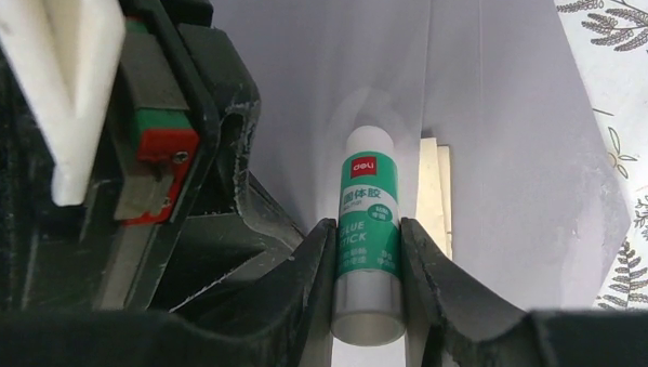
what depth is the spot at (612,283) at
About 19 centimeters.
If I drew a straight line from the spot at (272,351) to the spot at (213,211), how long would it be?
About 5 centimeters.
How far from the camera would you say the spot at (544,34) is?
About 16 centimeters.
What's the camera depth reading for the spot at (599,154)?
About 17 centimeters.
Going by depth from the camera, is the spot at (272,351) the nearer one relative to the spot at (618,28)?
Yep.
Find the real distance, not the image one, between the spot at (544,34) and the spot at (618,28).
About 3 centimeters.
